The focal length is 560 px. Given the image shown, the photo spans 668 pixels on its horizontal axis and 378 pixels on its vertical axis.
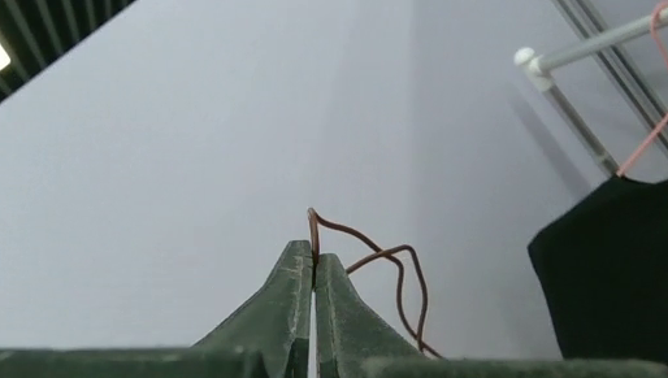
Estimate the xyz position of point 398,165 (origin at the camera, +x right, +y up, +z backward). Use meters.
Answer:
(0.086, 0.031, -0.763)

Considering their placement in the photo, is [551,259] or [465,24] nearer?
[551,259]

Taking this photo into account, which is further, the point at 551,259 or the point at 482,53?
the point at 482,53

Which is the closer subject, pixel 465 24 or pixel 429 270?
pixel 429 270

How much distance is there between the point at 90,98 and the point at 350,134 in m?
0.321

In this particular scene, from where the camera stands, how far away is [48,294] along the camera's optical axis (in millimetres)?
601

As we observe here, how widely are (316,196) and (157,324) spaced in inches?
9.65

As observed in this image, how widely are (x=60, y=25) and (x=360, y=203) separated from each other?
133.87 inches

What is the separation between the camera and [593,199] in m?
0.626

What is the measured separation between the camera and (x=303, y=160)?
717 mm

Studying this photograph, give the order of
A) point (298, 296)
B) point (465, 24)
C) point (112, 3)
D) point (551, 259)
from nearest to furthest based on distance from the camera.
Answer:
point (298, 296)
point (551, 259)
point (465, 24)
point (112, 3)

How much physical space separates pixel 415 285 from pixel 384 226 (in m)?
0.090

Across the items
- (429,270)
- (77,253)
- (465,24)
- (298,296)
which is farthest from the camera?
(465,24)

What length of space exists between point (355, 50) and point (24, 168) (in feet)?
1.416

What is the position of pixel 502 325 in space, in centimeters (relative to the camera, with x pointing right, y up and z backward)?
(23.7, -19.3, -79.9)

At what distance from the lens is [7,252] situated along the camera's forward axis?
23.19 inches

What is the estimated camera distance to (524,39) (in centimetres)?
85.1

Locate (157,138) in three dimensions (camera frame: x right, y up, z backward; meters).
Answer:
(-0.208, 0.060, -0.657)

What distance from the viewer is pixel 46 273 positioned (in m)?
0.602

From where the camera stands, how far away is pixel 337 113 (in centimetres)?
73.9

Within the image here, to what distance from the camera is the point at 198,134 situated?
67.4cm

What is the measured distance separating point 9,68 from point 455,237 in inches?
136.60

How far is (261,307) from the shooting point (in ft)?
0.326
